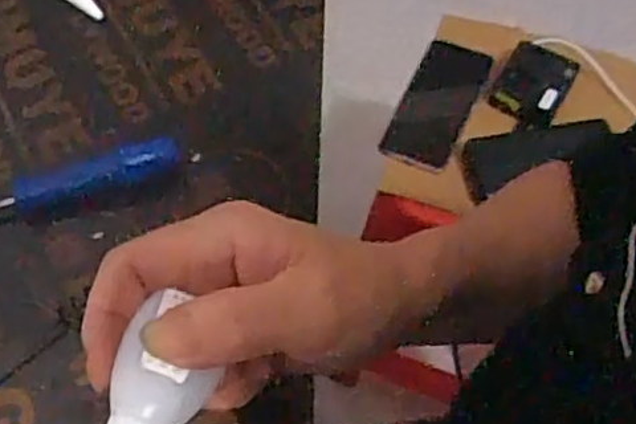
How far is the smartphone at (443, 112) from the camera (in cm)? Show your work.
Opposite edges: (466, 47), (409, 162)
Real size across the line of sight ≈ 14.0 cm
Size in pixels = sqrt((466 - 409)^2 + (162 - 47)^2) = 128 px
Focal length ≈ 800 px
Distance = focal length * real size / size in pixels = 800 * 14.0 / 128 = 87.5 cm
